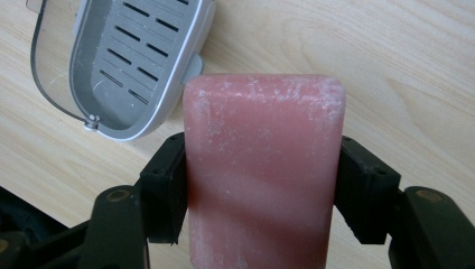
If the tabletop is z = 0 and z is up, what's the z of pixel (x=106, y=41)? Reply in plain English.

Measured up from the tabletop, pixel (x=106, y=41) is at 29 millimeters.

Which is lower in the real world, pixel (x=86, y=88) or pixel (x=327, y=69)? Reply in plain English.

The one that's lower is pixel (x=327, y=69).

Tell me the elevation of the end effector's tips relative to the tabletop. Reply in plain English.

The fingertips are 81 millimeters off the tabletop.

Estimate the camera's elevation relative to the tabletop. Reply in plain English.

The lens's height over the tabletop is 190 millimeters.

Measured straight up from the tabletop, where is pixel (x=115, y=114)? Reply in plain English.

Pixel (x=115, y=114) is 39 millimeters above the tabletop.

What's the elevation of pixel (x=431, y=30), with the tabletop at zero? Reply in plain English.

Pixel (x=431, y=30) is 0 millimeters above the tabletop.

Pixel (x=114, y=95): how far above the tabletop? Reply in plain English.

Relative to the tabletop, the height of pixel (x=114, y=95) is 36 millimeters.

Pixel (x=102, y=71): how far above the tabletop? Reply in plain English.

Measured up from the tabletop, pixel (x=102, y=71) is at 29 millimeters.

